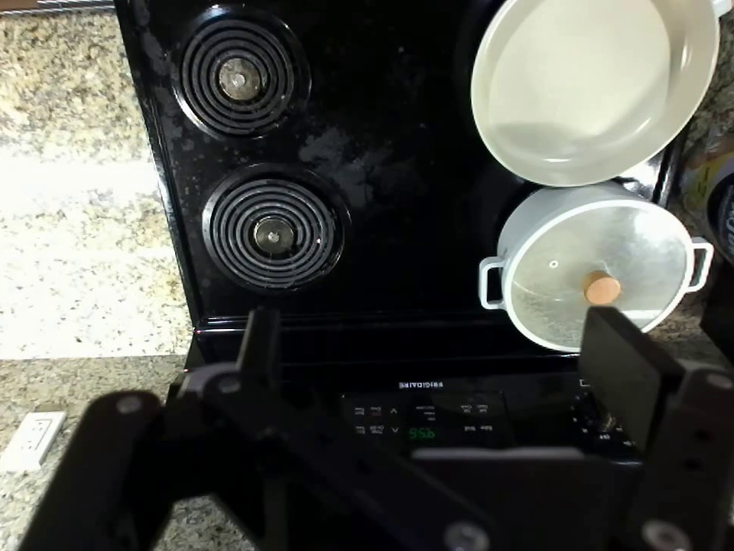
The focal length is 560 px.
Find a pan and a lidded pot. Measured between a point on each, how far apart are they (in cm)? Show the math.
Pan: at (583, 76), depth ≈ 64.0 cm
Lidded pot: at (571, 253), depth ≈ 70.5 cm
Difference across the image ≈ 19.9 cm
Depth difference = 70.5 − 64.0 = 6.5 cm
Distance = √(difference across the image² + depth difference²) = √(19.9² + 6.5²) = 20.9 cm
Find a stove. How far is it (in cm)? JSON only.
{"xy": [389, 215], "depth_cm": 73.6}
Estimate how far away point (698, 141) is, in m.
0.766
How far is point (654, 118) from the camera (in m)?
0.651
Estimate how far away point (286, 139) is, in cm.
67.9
